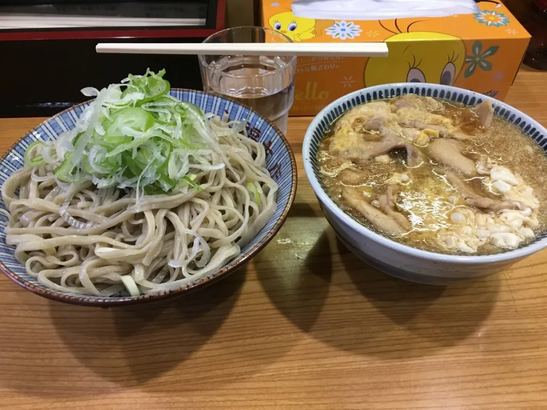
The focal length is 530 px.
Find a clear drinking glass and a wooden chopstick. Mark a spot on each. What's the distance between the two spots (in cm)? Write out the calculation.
Clear drinking glass: at (252, 74), depth ~ 43.7 cm
Wooden chopstick: at (250, 47), depth ~ 36.5 cm
Offset across the image ~ 0.2 cm
Depth offset = 43.7 - 36.5 = 7.2 cm
Distance = sqrt(offset across the image**2 + depth offset**2) = sqrt(0.2**2 + 7.2**2) = 7.2 cm
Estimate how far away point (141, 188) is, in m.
0.327
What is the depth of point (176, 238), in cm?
32.6
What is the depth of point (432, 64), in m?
0.439
